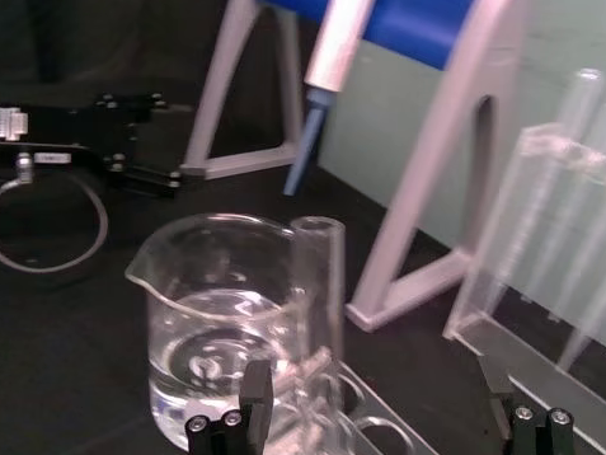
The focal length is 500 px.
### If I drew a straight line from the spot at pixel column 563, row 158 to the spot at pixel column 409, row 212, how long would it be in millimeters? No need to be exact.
about 112 millimeters

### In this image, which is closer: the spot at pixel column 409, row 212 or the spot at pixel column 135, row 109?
the spot at pixel column 409, row 212

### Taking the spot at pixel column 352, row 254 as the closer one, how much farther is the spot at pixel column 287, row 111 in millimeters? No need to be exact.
about 119 millimeters

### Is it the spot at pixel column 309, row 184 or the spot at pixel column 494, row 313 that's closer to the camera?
the spot at pixel column 494, row 313

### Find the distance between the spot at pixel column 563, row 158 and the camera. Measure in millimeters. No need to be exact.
about 317 millimeters

